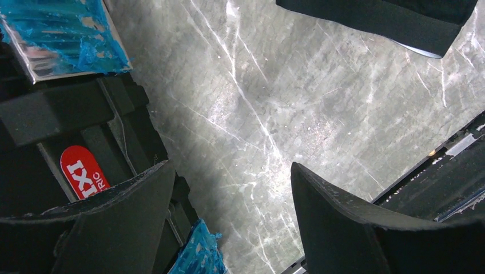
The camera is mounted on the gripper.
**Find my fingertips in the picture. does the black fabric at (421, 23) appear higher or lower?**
higher

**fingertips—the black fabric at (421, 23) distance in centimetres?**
22.3 cm

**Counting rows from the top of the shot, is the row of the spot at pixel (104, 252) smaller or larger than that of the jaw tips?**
larger

